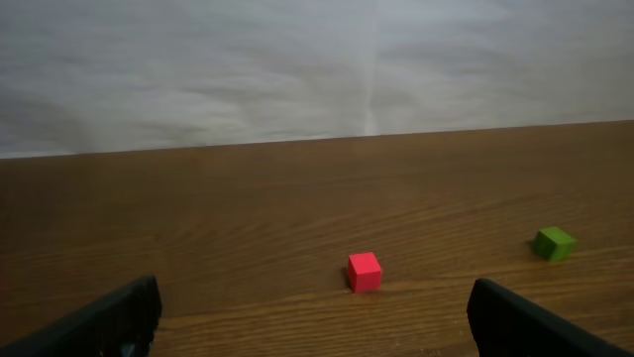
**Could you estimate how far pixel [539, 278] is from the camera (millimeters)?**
336

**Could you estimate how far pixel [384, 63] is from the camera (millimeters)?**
618

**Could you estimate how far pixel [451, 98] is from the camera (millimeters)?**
681

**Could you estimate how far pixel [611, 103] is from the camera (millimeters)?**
776

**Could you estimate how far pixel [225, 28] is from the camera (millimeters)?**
541

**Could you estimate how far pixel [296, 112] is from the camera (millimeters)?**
634

